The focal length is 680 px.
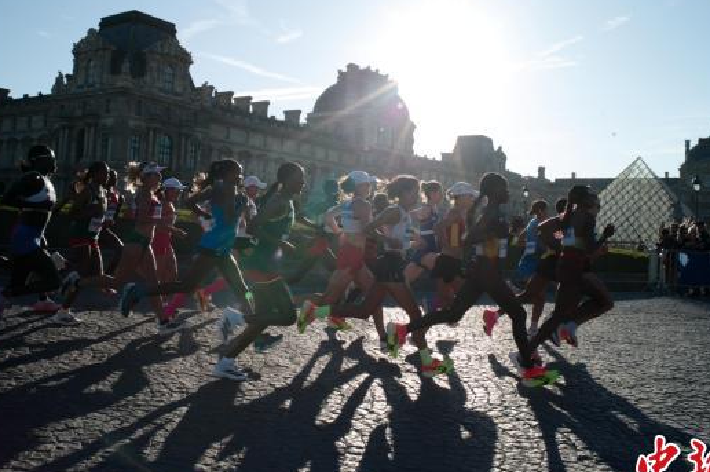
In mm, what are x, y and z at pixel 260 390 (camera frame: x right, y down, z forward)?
(-706, 1149, 5123)

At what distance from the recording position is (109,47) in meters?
50.5

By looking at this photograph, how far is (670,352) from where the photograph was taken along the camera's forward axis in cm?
805

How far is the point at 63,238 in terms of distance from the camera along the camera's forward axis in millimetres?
15039

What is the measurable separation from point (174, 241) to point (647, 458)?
12977 millimetres

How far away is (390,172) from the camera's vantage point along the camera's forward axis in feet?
251

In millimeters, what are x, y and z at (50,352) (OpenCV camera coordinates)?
(-2644, 1014, 5873)

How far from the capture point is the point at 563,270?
6593mm

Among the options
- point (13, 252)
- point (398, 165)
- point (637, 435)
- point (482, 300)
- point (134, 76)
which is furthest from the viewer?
point (398, 165)

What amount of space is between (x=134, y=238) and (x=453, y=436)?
5103 mm

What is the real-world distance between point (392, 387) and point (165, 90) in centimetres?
4985

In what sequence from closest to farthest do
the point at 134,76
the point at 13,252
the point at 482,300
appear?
the point at 13,252, the point at 482,300, the point at 134,76

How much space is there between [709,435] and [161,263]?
651 centimetres

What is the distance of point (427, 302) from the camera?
33.0ft

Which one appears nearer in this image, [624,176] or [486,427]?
[486,427]

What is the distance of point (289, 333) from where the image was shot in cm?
798

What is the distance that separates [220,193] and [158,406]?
6.53 ft

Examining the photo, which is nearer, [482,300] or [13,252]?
[13,252]

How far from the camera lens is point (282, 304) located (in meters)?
5.29

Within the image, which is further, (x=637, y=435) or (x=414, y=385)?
(x=414, y=385)

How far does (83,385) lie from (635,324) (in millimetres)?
8935

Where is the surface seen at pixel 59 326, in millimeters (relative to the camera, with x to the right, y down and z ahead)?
(-3148, 968, 7218)

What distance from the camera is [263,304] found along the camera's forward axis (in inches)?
208
